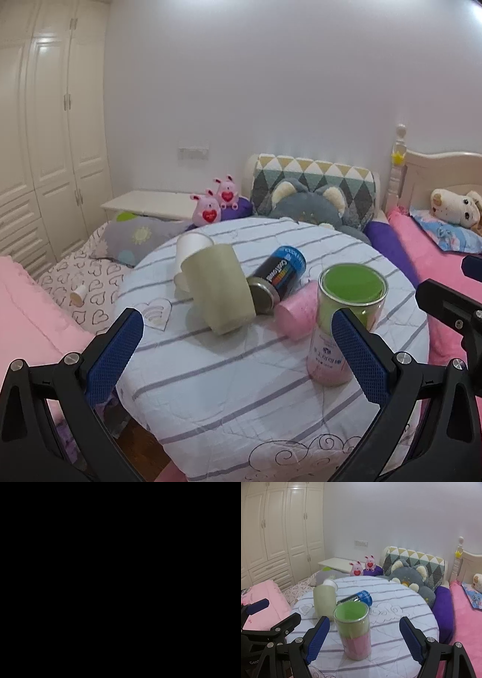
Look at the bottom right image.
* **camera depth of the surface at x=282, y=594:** 865 mm
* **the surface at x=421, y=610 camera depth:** 360 mm
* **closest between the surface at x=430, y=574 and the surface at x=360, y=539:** the surface at x=430, y=574
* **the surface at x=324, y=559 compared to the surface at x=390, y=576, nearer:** the surface at x=390, y=576
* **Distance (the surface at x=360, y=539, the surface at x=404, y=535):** 640 mm
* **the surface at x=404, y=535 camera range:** 1116 mm
